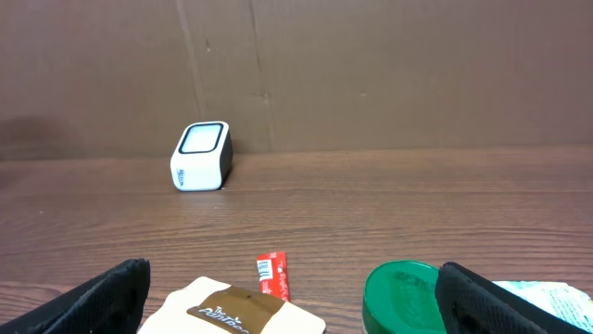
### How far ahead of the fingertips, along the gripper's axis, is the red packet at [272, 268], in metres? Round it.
0.19 metres.

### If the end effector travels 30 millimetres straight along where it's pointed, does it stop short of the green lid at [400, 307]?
Yep.

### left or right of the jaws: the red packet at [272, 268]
Left.

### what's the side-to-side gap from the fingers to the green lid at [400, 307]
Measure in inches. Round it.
Right 3 inches.

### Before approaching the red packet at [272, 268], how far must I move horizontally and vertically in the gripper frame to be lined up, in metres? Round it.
Left 0.02 metres and down 0.17 metres.

